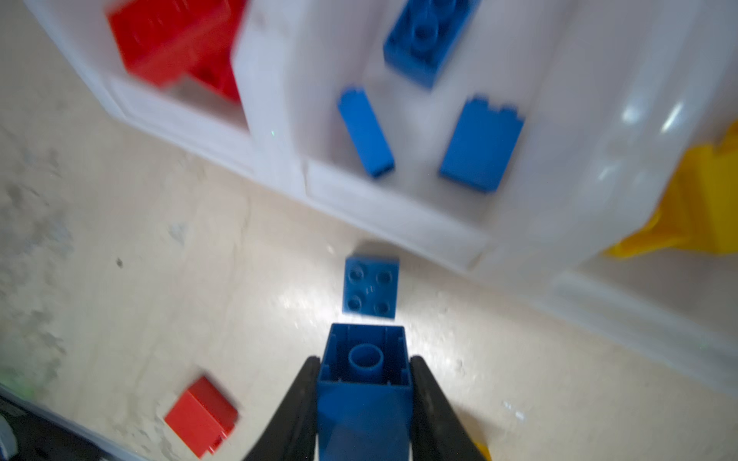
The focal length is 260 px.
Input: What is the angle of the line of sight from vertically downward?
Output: approximately 9 deg
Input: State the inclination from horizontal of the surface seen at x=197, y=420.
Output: approximately 2 deg
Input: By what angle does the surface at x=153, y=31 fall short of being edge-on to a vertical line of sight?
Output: approximately 88 deg
